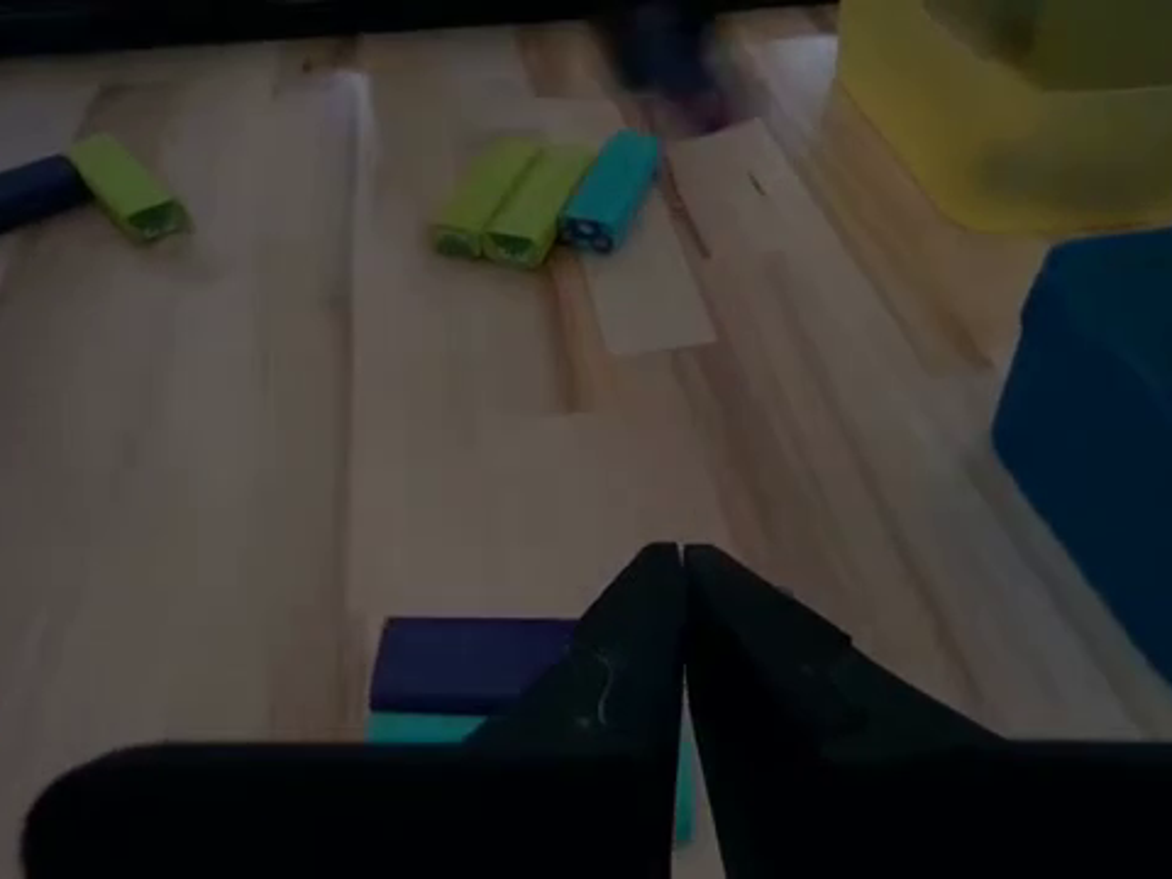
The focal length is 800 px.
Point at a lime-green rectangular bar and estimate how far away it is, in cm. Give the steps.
Pixel: (135, 196)
Edges: (104, 212), (146, 170)
Size in the image = √((146 − 104)² + (212 − 170)²) = 59 px
Real size ≈ 2.6 cm
Distance from the camera = focal length × real size / size in the image = 800 × 2.6 / 59 = 35.3 cm
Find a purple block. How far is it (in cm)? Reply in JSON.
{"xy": [460, 667], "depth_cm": 19.8}
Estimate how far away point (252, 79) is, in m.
0.436
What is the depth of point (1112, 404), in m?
0.209
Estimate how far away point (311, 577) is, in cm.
22.9
